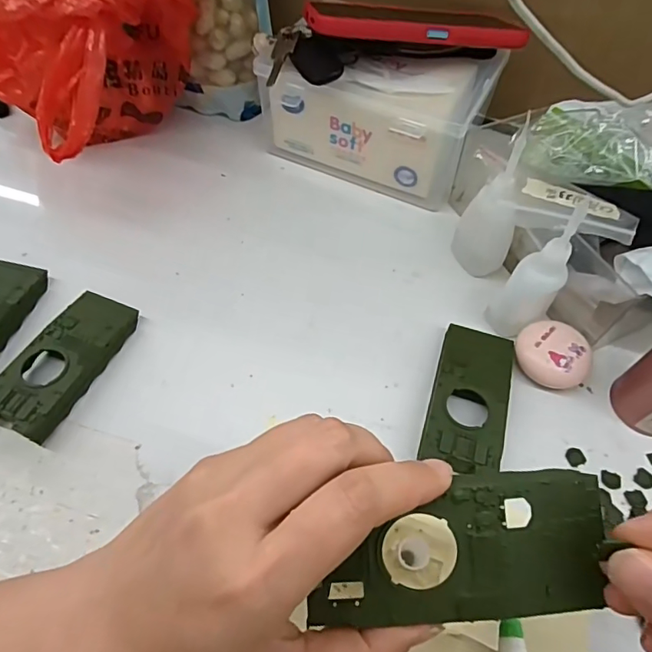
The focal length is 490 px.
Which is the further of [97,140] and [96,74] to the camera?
[97,140]

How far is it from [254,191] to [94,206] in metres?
0.137

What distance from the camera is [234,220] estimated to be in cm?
41.2

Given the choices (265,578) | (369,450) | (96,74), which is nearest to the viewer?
(265,578)

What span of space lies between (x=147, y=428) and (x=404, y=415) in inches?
6.43

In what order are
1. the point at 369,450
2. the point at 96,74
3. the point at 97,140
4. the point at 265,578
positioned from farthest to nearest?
the point at 97,140 → the point at 96,74 → the point at 369,450 → the point at 265,578

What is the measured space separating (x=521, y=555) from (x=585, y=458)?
16.4cm

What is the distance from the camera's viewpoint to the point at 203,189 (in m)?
0.430

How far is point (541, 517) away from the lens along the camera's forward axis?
170 mm

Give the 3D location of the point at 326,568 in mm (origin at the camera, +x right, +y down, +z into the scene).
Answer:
(0, 70, 141)

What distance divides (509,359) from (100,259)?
315 mm

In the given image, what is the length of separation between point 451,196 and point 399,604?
339 millimetres

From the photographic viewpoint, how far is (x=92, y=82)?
0.337m

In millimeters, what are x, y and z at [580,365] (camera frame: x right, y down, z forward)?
(167, 26, 319)

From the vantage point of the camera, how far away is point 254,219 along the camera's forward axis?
1.358 ft

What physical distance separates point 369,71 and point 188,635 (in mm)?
389

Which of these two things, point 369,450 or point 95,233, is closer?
point 369,450

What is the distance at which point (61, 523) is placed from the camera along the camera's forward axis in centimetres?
27.6

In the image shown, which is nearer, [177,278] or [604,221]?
[604,221]

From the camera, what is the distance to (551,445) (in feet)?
1.013

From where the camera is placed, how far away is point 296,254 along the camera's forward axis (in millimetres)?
399

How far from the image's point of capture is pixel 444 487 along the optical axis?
166mm

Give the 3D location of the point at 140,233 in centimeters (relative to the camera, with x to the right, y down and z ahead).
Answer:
(-15.3, -7.7, 40.2)
